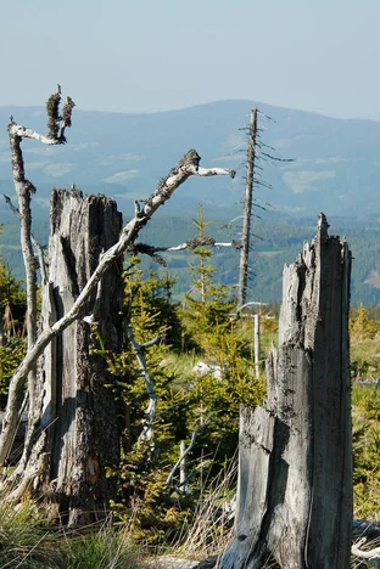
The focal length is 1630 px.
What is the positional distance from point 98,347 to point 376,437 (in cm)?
716

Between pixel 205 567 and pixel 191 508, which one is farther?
pixel 191 508

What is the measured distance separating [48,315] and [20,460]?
1.27 meters

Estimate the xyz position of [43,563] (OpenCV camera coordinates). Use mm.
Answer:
(-899, 1712, 9946)

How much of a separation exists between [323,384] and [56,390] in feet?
12.6

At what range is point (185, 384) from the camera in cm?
2335

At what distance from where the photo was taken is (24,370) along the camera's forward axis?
1226 cm

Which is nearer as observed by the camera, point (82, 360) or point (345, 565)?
point (345, 565)

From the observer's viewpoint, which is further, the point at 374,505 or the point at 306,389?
the point at 374,505

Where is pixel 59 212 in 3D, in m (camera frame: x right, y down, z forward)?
(-1.02, -0.57, 12.72)

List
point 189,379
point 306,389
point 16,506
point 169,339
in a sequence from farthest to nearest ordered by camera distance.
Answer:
point 169,339
point 189,379
point 16,506
point 306,389

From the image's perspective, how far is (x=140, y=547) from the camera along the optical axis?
11124mm

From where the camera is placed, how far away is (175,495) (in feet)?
43.4

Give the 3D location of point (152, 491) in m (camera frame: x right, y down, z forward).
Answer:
(-0.28, 1.57, 12.28)

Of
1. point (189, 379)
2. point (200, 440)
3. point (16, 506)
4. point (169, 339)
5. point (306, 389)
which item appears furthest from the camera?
point (169, 339)

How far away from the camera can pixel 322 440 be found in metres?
8.91

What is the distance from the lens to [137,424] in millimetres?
13080

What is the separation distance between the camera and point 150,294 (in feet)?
89.8

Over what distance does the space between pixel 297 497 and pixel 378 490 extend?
10.1 m

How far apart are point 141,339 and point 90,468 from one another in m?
4.14

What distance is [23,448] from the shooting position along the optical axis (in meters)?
13.5

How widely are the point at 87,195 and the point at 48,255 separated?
66cm

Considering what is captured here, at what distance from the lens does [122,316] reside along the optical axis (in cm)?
1292
